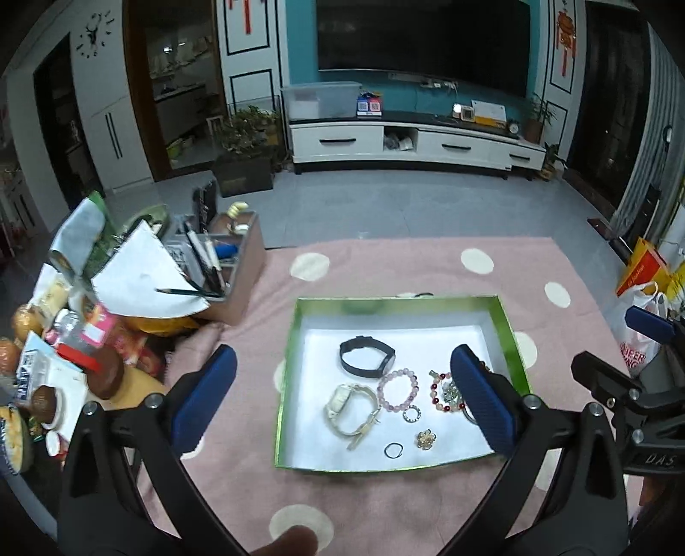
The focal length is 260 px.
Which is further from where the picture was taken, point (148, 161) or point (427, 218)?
point (148, 161)

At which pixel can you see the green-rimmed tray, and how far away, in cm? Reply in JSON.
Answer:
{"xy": [511, 342], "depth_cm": 27.3}

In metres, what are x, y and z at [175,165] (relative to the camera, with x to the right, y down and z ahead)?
(-1.759, -1.114, 2.207)

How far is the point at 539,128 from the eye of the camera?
1.544 meters

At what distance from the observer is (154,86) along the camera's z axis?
2101mm

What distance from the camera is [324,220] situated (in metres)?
1.358

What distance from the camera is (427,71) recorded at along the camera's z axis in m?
1.402

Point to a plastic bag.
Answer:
(638, 355)

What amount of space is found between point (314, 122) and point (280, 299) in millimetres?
1438

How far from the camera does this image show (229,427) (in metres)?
0.269

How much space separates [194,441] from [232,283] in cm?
31.0

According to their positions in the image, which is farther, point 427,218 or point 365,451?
point 427,218

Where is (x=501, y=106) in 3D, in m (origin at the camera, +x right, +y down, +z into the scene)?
(1.311, -1.355, 1.552)

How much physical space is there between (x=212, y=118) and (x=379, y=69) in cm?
245.4

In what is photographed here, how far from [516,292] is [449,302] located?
0.666 ft

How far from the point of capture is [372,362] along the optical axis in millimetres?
337

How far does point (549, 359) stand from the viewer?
31.0cm

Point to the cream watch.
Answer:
[349,406]

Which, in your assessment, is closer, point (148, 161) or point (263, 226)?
point (263, 226)

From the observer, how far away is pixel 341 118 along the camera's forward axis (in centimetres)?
147.5
